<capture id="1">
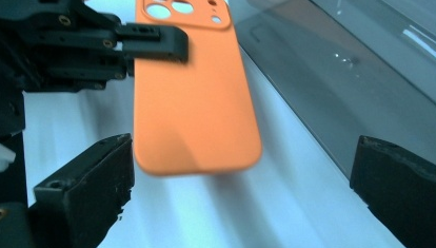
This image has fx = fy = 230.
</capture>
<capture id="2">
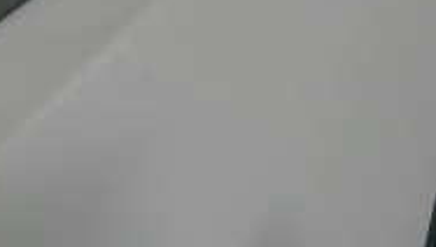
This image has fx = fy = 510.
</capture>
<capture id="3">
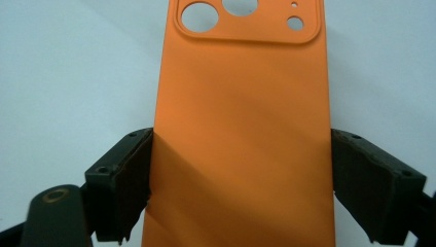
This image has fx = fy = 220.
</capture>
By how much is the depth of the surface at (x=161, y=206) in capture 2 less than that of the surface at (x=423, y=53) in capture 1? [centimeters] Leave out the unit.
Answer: 5.0
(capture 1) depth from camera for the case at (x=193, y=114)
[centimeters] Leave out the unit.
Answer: 13.8
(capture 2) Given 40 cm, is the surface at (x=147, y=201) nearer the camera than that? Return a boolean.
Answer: true
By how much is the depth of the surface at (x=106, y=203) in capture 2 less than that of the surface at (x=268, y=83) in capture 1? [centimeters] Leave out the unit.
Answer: 6.2
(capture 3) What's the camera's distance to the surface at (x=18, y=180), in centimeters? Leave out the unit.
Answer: 14.0
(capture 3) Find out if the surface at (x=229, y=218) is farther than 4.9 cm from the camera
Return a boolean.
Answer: true
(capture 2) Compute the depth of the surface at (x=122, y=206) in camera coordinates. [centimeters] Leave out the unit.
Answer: 15.5
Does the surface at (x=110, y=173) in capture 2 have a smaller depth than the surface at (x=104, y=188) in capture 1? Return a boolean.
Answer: false
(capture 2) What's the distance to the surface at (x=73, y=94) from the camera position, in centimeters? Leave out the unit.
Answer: 18.0
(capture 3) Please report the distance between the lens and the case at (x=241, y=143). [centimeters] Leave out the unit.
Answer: 8.1
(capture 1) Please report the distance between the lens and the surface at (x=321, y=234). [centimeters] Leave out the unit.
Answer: 15.6
